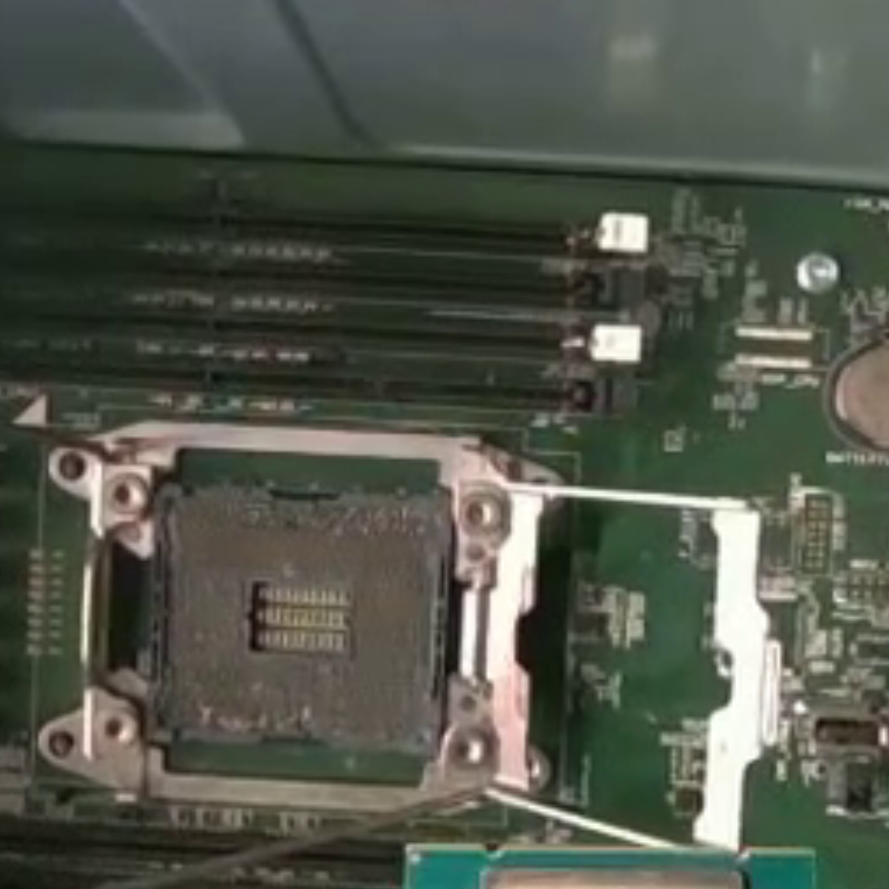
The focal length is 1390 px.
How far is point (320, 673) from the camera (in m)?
0.277
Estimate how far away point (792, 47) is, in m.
0.191
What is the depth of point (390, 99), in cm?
23.4
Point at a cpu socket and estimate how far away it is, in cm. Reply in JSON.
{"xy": [306, 600], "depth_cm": 27.7}
